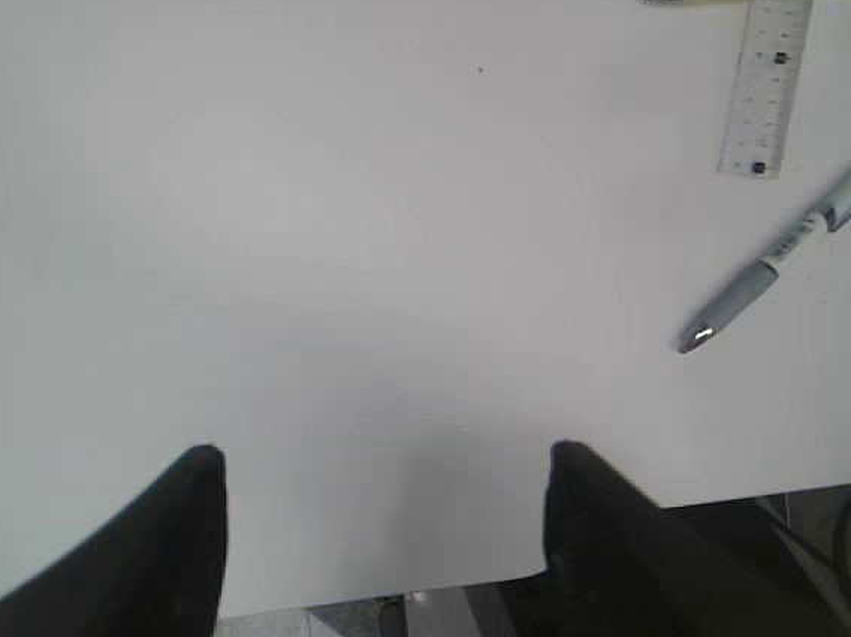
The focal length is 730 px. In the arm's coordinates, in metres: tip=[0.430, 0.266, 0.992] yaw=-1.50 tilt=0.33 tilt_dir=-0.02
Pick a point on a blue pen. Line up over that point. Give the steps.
Blue pen: pixel (769, 275)
Going straight down, the gripper lands at: (364, 354)
Error right in the image ≈ 0.187 m
Error up in the image ≈ 0.039 m
Image right, in the arm's axes = (cos(yaw), sin(yaw)) = (cos(-1.50), sin(-1.50)) = (0.071, -0.997)
Image up, in the arm's axes = (-sin(yaw), cos(yaw)) = (0.997, 0.071)
Move = error right × image right + error up × image up = 0.187 × (0.071, -0.997) + 0.039 × (0.997, 0.071) = (0.052, -0.184) m
Goal = tip + move = (0.430, 0.266) + (0.052, -0.184) = (0.482, 0.082) m
Length of the move = √(0.052² + (-0.184)²) = 0.191 m
Lined up already (within 0.02 m)? 0.191 ≥ 0.02, so no
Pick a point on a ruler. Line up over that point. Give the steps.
Ruler: pixel (769, 81)
Going straight down, the gripper lands at: (364, 354)
Error right in the image ≈ 0.189 m
Error up in the image ≈ 0.130 m
Image right, in the arm's axes = (cos(yaw), sin(yaw)) = (cos(-1.50), sin(-1.50)) = (0.071, -0.997)
Image up, in the arm's axes = (-sin(yaw), cos(yaw)) = (0.997, 0.071)
Move = error right × image right + error up × image up = 0.189 × (0.071, -0.997) + 0.130 × (0.997, 0.071) = (0.143, -0.179) m
Goal = tip + move = (0.430, 0.266) + (0.143, -0.179) = (0.573, 0.087) m
Length of the move = √(0.143² + (-0.179)²) = 0.229 m
Lined up already (within 0.02 m)? 0.229 ≥ 0.02, so no
